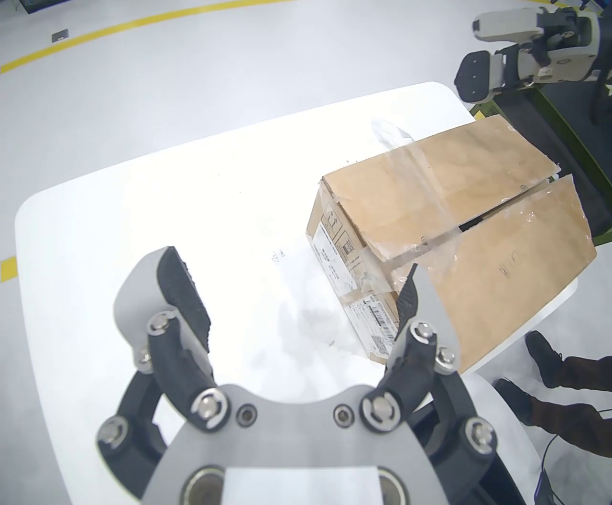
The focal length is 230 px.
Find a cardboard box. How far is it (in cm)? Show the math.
Pixel: (385, 213)
Endpoints: (416, 142), (490, 350)
Span in the image = sqrt((490 - 416)^2 + (350 - 142)^2) = 221 px
Real span ≈ 24.2 cm
Distance from the camera = focal length * real span / span in the image = 230 * 24.2 / 221 = 25.2 cm
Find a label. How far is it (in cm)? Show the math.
Pixel: (343, 283)
Endpoints: (315, 231), (348, 292)
Span in the image = sqrt((348 - 315)^2 + (292 - 231)^2) = 69 px
Real span ≈ 10.0 cm
Distance from the camera = focal length * real span / span in the image = 230 * 10.0 / 69 = 33.3 cm
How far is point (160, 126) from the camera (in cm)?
116.6
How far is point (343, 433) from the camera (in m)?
0.058
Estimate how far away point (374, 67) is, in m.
1.467
